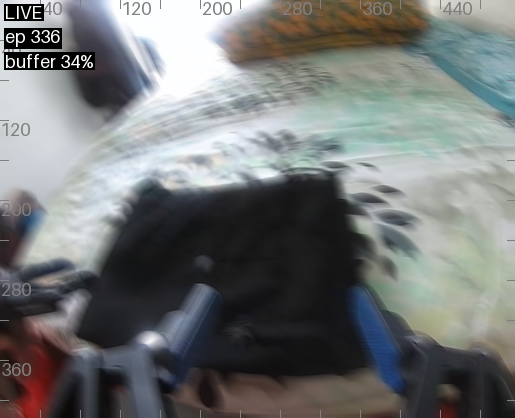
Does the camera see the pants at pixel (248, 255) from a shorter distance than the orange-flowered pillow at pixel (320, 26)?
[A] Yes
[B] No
[A]
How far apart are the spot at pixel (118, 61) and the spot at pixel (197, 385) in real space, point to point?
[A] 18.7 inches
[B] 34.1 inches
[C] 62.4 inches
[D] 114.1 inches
[D]
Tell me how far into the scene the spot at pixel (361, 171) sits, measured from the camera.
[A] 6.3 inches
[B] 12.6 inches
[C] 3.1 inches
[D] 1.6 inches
[B]
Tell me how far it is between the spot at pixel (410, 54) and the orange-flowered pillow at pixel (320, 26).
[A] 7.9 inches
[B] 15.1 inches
[B]
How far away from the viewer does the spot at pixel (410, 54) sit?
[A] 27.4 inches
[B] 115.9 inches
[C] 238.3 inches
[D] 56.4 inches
[A]
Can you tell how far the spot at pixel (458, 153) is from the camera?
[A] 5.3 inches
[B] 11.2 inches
[B]
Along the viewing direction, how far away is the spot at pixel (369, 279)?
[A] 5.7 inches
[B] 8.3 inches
[B]
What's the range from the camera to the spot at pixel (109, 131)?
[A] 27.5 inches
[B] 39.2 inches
[B]
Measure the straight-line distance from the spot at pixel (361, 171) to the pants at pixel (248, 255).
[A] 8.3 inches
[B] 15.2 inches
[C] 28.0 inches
[A]
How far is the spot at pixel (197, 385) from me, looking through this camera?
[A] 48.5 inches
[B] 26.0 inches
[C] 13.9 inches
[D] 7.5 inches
[D]
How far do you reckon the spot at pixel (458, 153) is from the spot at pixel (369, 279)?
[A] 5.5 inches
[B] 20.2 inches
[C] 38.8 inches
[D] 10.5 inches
[D]
